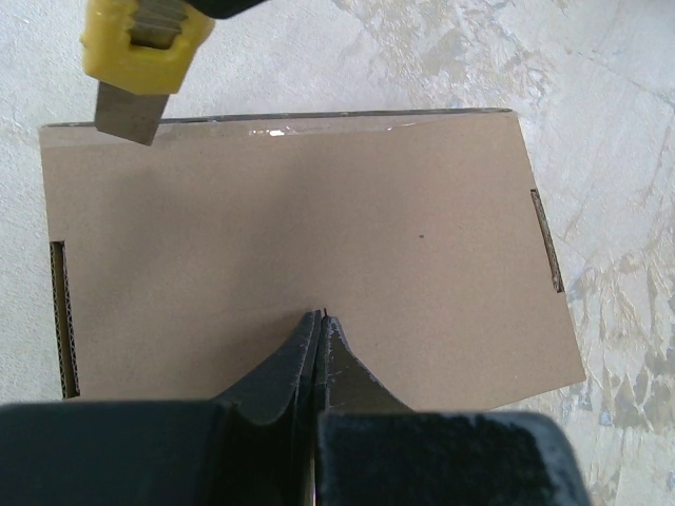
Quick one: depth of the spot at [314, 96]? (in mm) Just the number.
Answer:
207
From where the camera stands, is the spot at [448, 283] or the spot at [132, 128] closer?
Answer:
spot at [132, 128]
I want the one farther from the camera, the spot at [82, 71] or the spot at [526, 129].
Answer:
spot at [526, 129]
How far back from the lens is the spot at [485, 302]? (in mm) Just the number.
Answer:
175
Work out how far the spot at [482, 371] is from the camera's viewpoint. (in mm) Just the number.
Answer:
168
